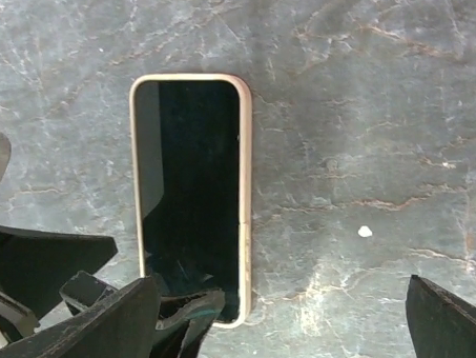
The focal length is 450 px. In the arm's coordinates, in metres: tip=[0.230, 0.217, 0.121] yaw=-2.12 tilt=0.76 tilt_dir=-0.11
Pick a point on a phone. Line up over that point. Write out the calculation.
Phone: pixel (191, 107)
Where the gripper would land: (358, 226)
Error right in the picture ≈ -0.094 m
Error up in the picture ≈ 0.066 m
Picture right, in the arm's axes = (cos(yaw), sin(yaw)) = (cos(-2.12), sin(-2.12)) = (-0.522, -0.853)
Picture up, in the arm's axes = (-sin(yaw), cos(yaw)) = (0.853, -0.522)
Move = error right × picture right + error up × picture up = -0.094 × (-0.522, -0.853) + 0.066 × (0.853, -0.522) = (0.105, 0.046) m
Target = tip + move = (0.230, 0.217) + (0.105, 0.046) = (0.335, 0.263) m
Length of the move = √(0.105² + 0.046²) = 0.115 m
Lined up before moving (within 0.02 m)? 0.115 ≥ 0.02, so no
